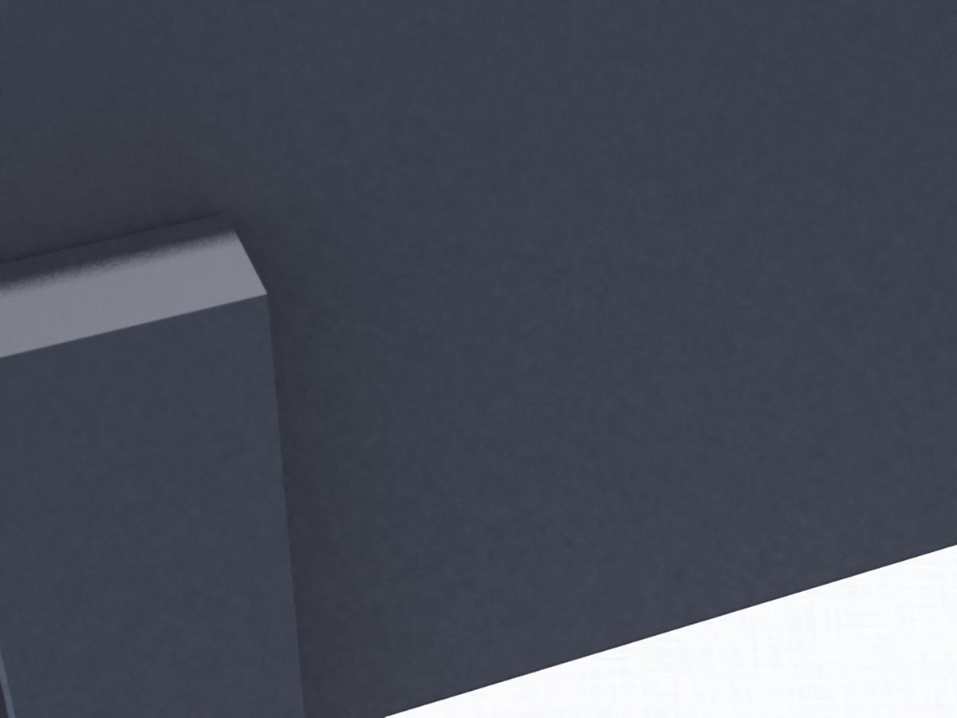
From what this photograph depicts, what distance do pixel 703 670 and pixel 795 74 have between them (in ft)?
0.98

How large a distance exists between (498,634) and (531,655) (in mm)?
13

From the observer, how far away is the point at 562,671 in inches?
26.13

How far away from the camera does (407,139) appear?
1.250 ft

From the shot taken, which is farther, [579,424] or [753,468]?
[753,468]

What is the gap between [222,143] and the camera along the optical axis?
36.7 cm

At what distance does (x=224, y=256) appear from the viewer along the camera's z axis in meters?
0.36

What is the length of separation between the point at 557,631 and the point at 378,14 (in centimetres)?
17.1

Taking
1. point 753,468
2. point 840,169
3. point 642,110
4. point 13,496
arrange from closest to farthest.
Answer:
1. point 13,496
2. point 642,110
3. point 840,169
4. point 753,468

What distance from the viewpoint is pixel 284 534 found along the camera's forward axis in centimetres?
39.1

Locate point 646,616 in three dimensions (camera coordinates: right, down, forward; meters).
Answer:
(0.039, 0.059, 0.488)

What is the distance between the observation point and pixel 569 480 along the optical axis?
1.479 feet

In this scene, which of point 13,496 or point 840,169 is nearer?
point 13,496

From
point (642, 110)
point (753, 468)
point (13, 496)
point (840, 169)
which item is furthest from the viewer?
point (753, 468)

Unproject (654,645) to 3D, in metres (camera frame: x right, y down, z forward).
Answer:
(0.056, 0.091, 0.672)

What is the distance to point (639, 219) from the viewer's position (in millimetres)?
413

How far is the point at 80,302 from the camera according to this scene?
0.35m

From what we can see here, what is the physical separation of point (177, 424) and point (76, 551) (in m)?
0.03

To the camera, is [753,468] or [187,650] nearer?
[187,650]

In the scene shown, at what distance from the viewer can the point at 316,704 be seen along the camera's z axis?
464 millimetres

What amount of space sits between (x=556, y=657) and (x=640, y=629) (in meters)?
0.02

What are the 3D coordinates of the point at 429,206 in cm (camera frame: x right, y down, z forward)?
(-0.9, -2.8, 39.2)

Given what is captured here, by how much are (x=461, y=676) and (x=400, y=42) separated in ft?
0.55
